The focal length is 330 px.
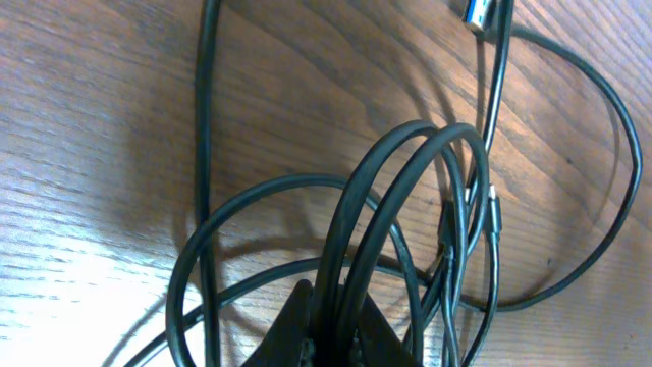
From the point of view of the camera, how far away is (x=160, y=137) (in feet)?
0.329

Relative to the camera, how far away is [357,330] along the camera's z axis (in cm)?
6.7

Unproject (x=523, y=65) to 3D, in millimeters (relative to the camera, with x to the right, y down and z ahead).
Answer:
(95, -58, 160)

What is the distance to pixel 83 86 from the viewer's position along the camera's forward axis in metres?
0.090

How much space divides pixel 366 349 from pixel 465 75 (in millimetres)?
128

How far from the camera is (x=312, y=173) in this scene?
0.123 m

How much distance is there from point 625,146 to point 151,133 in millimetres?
274

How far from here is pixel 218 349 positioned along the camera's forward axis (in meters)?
0.116

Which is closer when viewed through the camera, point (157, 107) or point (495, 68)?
point (157, 107)

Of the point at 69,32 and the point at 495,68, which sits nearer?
the point at 69,32

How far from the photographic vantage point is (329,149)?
12.5 cm

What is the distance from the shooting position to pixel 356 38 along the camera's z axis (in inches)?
4.75

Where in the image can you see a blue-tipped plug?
(472, 12)

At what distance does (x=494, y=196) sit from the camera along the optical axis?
0.162 metres

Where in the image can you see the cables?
(409, 194)

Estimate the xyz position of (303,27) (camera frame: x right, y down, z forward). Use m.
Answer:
(-0.009, -0.053, 0.112)

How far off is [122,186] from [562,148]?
0.705ft

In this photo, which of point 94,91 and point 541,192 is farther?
point 541,192

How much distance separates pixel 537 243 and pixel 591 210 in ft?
0.176
